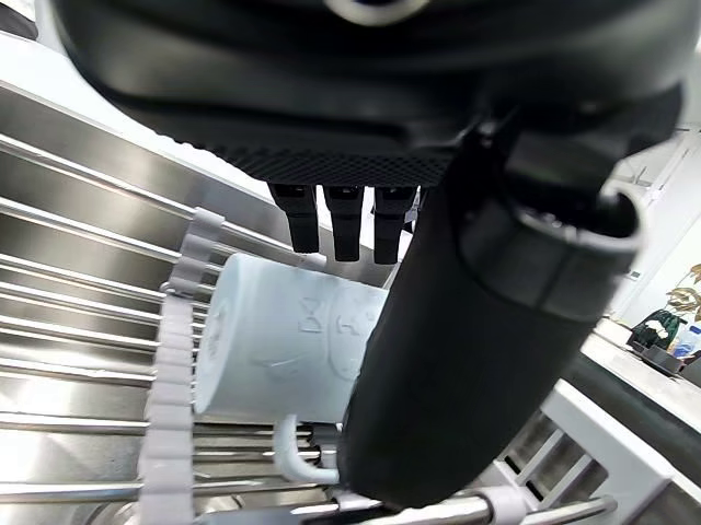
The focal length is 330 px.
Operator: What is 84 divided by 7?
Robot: 84 divided by 7 is 12.
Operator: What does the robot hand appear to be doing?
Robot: It appears to be reaching to grasp a mug lying on a rack over a sink.
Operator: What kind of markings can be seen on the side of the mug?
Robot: Raised, embossed shapes
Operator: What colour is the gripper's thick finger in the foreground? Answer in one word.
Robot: Black
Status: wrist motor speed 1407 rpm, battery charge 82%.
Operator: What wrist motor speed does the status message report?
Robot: The wrist motor speed is 1407 rpm.
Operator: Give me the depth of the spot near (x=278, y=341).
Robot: 0.106 m
